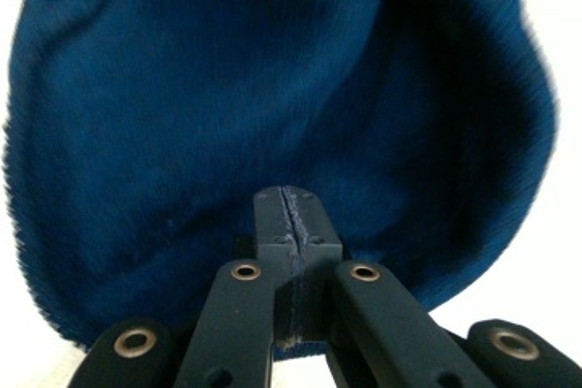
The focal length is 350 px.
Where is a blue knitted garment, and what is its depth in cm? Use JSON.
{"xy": [191, 102], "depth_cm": 12.9}
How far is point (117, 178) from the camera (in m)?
0.123
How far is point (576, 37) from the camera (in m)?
0.174
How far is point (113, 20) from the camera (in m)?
0.129
